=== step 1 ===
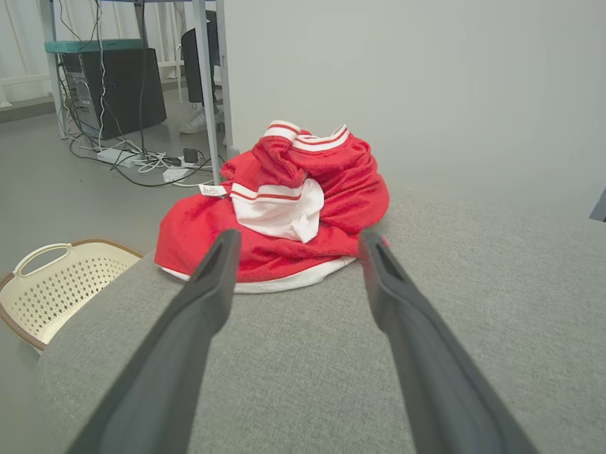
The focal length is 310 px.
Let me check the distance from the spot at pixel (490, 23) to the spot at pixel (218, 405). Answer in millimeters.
Best guess: 779 mm.
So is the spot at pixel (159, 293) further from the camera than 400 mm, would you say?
Nope.
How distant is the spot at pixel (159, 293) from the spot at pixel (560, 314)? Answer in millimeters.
About 343 mm apart.
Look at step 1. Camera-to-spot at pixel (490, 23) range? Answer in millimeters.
Maybe 585 mm.
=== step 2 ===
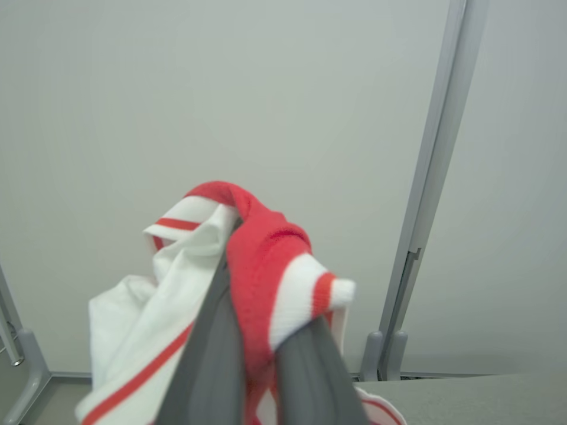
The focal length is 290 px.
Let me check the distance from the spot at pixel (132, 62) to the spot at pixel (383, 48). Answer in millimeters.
Estimated: 361 mm.
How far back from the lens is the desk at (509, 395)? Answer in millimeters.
502 mm, roughly.
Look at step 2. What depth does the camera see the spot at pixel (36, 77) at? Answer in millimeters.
The depth is 389 mm.
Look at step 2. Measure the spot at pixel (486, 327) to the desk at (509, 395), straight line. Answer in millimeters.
I'd say 179 mm.
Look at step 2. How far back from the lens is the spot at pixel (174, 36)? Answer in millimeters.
I'd estimate 385 mm.
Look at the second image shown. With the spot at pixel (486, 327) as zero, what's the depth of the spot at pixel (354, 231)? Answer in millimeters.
That's about -118 mm.
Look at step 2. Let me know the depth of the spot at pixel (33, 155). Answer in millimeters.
Close to 436 mm.
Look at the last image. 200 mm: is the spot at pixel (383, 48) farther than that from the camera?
Yep.
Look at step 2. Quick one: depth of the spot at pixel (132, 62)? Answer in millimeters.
395 mm or so.
